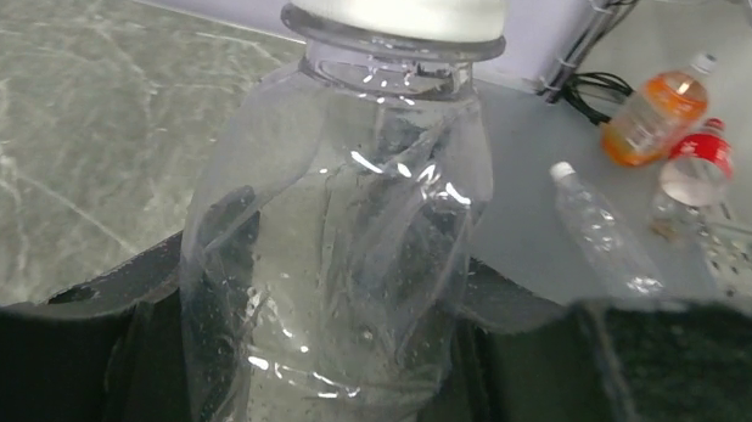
Question: For a 20 centimetres opening, is the bottle seen at x=663, y=108 narrow enough? Return a boolean.
Answer: true

Question: Tell me the actual length of the bottle seen at x=663, y=108. Use centimeters.
Answer: 20.0 centimetres

Question: How far does the camera sit from the bottle seen at x=663, y=108 (centimeters)?
Answer: 76.1 centimetres

